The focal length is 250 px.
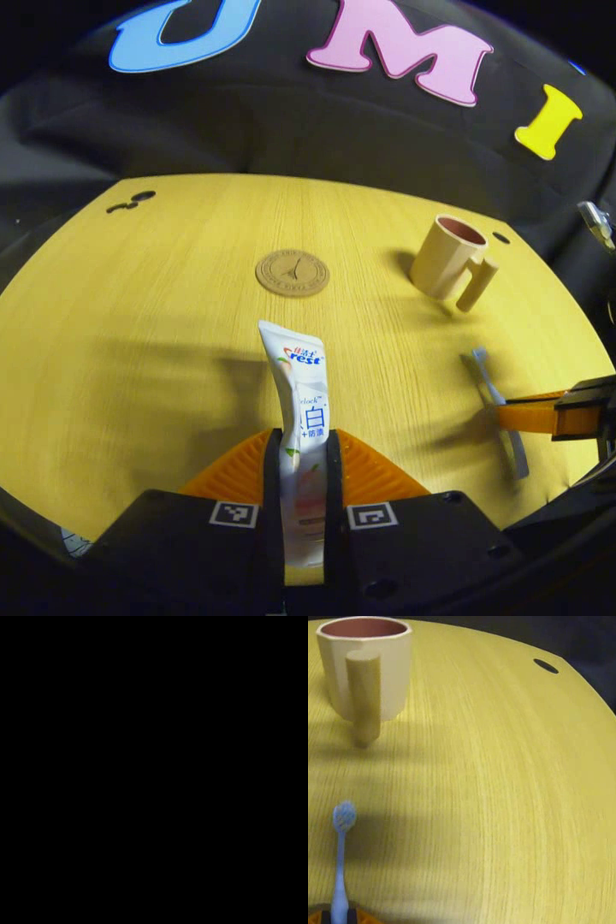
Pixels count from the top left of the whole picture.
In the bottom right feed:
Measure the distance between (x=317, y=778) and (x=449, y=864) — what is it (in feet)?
0.416

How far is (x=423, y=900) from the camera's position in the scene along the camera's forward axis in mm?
144

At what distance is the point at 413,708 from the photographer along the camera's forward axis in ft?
0.823

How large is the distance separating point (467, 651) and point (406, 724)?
248 millimetres

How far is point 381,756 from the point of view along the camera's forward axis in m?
0.201

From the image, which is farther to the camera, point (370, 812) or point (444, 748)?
point (444, 748)

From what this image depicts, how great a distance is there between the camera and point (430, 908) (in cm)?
14.2

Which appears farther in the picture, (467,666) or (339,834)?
(467,666)

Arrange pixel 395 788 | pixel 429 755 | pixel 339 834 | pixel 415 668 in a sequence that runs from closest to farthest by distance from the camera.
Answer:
pixel 339 834, pixel 395 788, pixel 429 755, pixel 415 668

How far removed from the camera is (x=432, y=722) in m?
0.244

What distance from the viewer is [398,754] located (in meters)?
0.207

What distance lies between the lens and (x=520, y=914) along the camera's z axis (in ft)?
0.529

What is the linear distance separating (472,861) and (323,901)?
4.31 inches

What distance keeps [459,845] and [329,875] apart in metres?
0.096

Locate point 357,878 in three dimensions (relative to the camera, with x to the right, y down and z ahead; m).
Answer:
(-0.063, 0.081, 0.136)

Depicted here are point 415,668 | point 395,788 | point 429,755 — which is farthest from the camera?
point 415,668

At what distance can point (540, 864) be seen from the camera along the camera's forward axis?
0.626 feet

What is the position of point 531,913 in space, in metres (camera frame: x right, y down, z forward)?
(0.071, 0.117, 0.165)

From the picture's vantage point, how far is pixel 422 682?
11.30 inches

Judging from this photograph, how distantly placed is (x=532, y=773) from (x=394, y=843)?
0.514 feet

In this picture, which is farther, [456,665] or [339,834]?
[456,665]

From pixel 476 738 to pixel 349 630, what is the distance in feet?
0.542

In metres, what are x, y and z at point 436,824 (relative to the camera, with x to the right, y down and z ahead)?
(-0.018, 0.045, 0.179)
